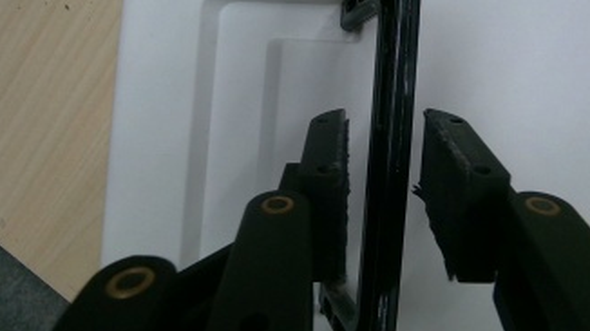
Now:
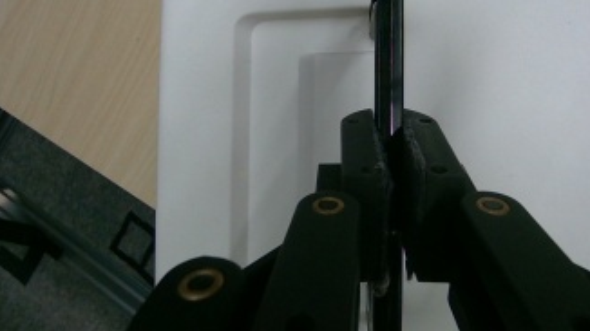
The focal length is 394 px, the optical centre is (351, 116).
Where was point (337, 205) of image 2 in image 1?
on the gripper
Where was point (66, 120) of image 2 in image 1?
out of view
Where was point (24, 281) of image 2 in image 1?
out of view
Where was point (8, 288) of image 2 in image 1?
out of view
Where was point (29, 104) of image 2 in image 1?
out of view
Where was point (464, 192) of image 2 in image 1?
on the gripper
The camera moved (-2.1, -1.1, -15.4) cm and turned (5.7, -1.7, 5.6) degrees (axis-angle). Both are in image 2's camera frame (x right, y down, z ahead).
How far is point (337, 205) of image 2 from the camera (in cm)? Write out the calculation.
In image 1: it moves with the camera, so can't triangulate
Depth by eye ≈ 7.5 cm
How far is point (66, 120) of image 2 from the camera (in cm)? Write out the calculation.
In image 1: out of view, so can't triangulate
Depth by eye ≈ 36.9 cm
